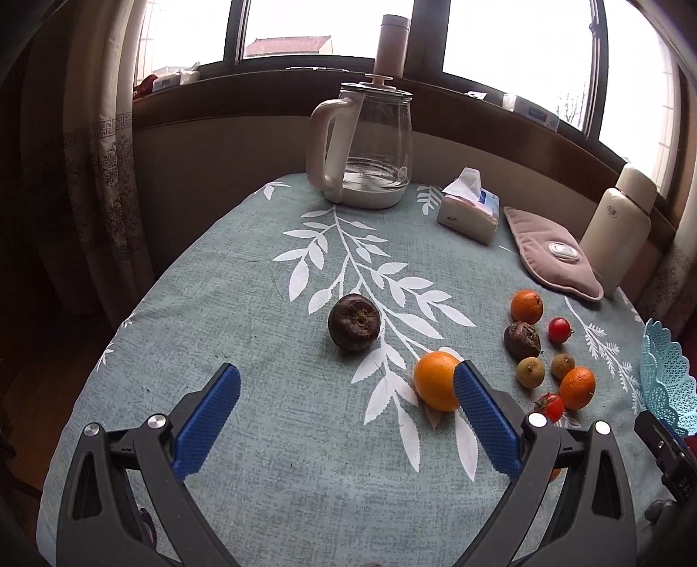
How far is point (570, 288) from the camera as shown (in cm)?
28.5

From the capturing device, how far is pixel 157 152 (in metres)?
0.579

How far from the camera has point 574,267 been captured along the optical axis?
0.299 meters

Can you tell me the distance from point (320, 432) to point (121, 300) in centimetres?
100.4

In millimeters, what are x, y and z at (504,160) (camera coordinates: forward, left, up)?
(479, -358, 288)

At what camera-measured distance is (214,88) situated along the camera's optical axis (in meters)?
0.471

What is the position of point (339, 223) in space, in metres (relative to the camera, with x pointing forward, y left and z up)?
(0.338, 0.008, 0.083)

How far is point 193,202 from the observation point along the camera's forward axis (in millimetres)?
661

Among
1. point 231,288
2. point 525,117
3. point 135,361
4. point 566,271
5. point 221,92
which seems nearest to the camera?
point 135,361

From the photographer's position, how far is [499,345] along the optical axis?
0.223 m

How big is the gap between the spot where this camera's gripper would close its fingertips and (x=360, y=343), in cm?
6.4

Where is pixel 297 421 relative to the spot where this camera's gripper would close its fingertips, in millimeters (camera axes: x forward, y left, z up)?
(25, 31, -51)

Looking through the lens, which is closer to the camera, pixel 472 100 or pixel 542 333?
pixel 542 333

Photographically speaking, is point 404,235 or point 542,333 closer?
point 542,333

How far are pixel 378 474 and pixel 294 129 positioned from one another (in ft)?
2.064

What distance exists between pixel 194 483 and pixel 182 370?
82mm

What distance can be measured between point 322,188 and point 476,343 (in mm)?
280

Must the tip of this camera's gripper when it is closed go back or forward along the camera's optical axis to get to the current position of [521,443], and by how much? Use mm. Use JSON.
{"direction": "back", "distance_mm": 73}

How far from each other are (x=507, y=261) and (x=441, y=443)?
28.2 centimetres

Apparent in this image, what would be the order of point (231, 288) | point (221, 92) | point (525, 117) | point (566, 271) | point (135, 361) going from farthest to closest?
point (221, 92), point (525, 117), point (566, 271), point (231, 288), point (135, 361)

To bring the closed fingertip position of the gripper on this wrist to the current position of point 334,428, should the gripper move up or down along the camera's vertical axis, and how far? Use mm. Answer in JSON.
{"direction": "down", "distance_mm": 55}

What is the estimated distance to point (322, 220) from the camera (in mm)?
334

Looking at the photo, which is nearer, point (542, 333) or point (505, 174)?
point (542, 333)

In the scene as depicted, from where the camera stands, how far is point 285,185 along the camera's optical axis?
0.414 metres

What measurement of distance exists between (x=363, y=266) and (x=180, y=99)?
70.6 cm

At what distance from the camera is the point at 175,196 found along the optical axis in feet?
2.152

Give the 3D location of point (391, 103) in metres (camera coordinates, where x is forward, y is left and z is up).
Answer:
(0.307, -0.063, 0.258)
